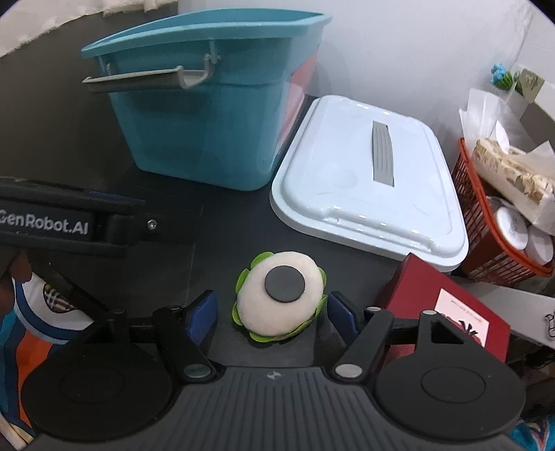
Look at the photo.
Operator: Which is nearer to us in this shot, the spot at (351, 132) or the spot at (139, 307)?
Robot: the spot at (139, 307)
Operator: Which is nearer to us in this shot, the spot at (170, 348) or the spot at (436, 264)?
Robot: the spot at (170, 348)
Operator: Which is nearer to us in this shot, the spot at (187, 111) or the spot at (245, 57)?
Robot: the spot at (245, 57)
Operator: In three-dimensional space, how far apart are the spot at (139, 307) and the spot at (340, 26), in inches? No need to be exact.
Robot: about 19 inches
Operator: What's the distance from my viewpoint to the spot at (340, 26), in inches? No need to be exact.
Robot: about 12 inches
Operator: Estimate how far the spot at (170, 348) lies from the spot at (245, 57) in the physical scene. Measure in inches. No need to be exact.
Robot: about 6 inches
